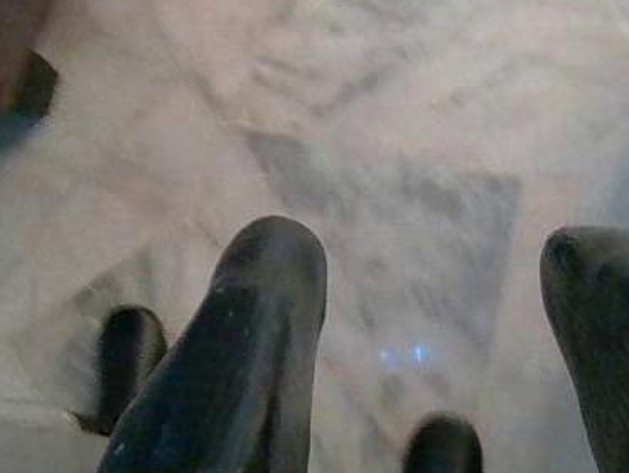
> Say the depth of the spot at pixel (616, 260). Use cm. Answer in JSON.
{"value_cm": 8.1}
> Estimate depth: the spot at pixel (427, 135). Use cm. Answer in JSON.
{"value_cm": 65.7}
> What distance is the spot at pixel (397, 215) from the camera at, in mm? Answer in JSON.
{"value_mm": 658}
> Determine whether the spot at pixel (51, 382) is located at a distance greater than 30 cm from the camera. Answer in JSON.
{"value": true}
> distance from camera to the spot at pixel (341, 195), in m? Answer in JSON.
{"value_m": 0.670}
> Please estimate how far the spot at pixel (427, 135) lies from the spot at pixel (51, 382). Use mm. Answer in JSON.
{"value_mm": 455}
